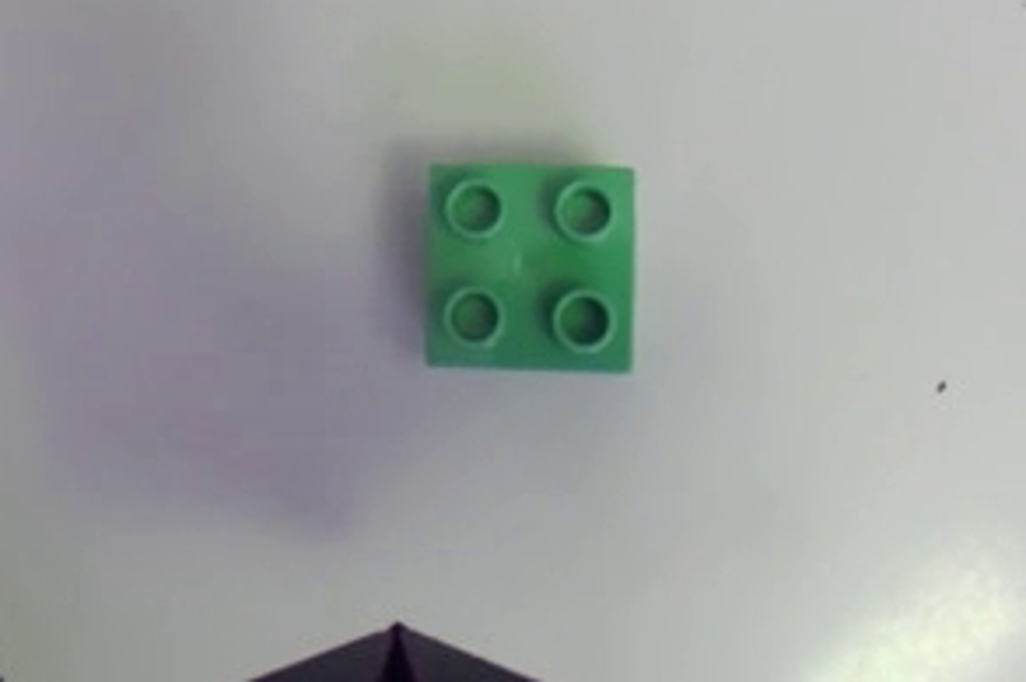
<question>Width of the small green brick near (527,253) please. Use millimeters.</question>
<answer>~31 millimeters</answer>
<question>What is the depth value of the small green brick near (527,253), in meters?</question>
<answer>~0.115 meters</answer>
